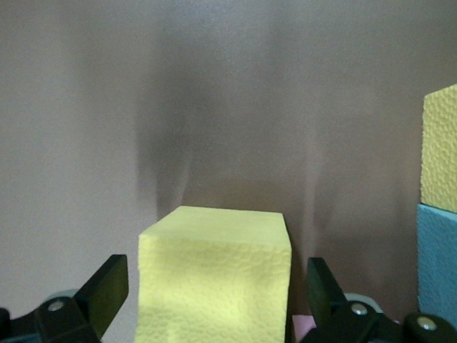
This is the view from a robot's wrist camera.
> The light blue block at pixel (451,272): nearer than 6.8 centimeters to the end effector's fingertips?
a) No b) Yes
a
